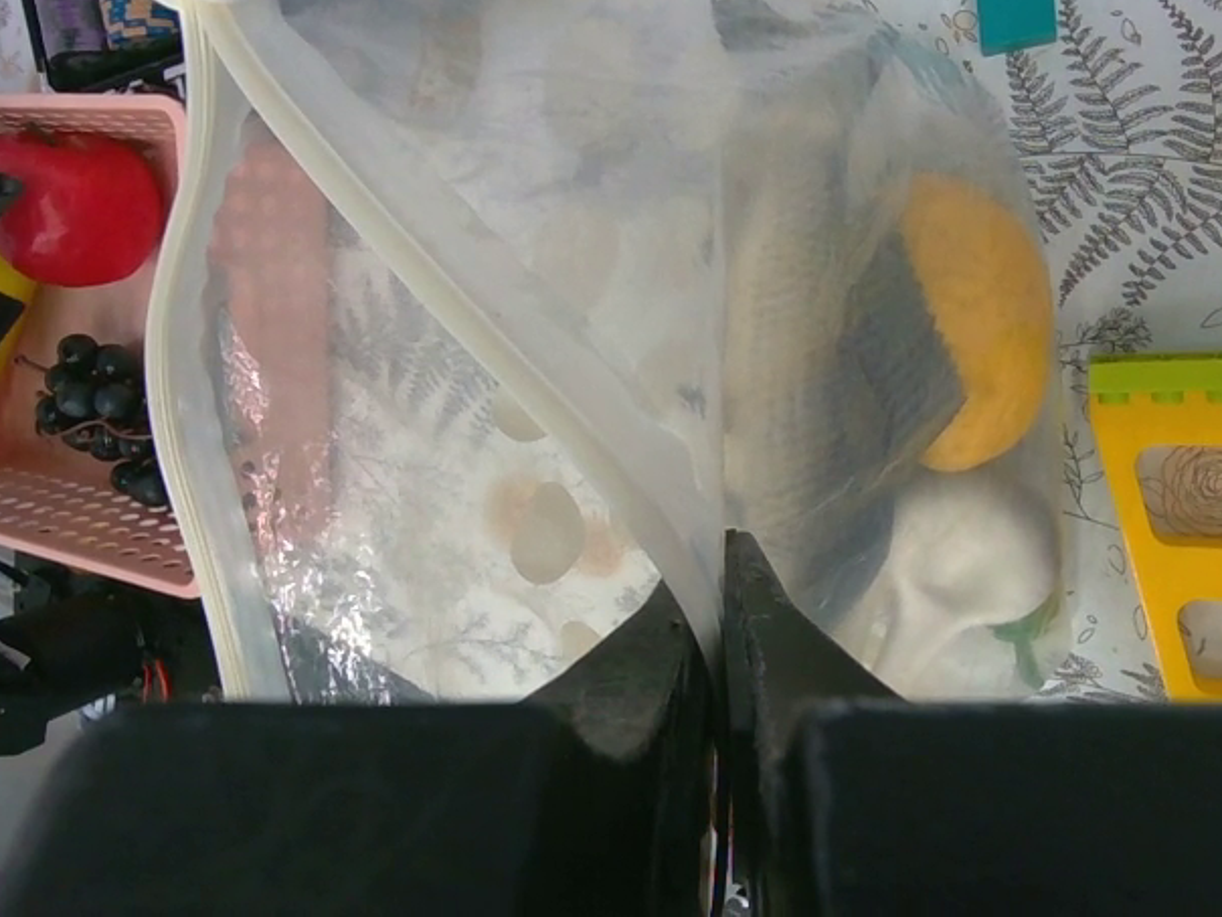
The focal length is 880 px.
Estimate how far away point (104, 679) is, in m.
0.48
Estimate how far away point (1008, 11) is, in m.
0.29
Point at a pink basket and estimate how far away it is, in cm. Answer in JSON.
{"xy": [23, 492], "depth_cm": 46.9}
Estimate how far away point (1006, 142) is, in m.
0.31
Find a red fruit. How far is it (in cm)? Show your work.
Position in the image: (77, 233)
Endpoints: (67, 134), (67, 286)
Apparent size = 286 − 134 = 152 px
Actual size ≈ 7.2 cm
Distance from the camera = focal length × actual size / apparent size = 880 × 7.2 / 152 = 41.7 cm
